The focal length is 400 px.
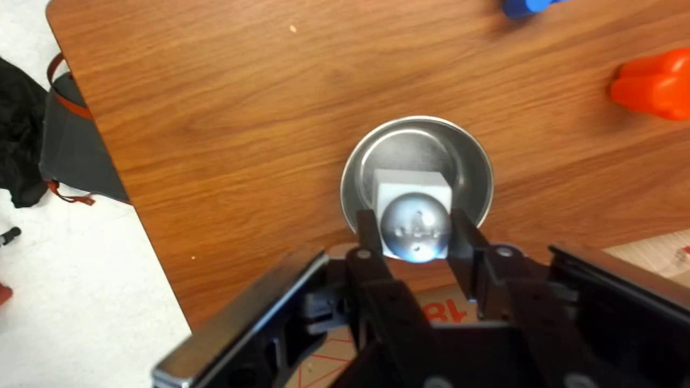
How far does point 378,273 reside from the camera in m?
0.115

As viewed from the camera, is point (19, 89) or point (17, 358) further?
point (17, 358)

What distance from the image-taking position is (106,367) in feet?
4.459

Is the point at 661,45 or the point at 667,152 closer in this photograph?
the point at 661,45

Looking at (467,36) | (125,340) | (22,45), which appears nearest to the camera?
(467,36)

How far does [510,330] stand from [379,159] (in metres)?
0.263

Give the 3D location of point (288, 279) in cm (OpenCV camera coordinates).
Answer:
(-1.6, 2.4, 11.1)

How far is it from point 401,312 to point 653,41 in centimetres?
36.2

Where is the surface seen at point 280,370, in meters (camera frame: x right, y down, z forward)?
(-0.017, 0.044, 0.100)

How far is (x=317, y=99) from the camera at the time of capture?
13.22 inches

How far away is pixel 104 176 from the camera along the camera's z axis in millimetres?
1052

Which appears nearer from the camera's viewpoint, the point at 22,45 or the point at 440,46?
the point at 440,46

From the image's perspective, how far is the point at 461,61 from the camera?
0.326 metres

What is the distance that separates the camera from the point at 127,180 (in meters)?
0.359

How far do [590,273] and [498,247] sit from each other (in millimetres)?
27

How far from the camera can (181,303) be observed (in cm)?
40.1

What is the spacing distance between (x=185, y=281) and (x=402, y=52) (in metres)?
0.297

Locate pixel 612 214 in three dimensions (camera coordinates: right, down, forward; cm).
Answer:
(24.8, 1.8, 36.9)

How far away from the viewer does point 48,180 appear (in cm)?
105.6

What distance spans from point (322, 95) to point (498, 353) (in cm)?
27.9

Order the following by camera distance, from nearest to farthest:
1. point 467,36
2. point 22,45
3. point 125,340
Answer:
1. point 467,36
2. point 22,45
3. point 125,340

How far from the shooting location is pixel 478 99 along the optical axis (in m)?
0.336

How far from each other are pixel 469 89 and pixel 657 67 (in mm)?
130
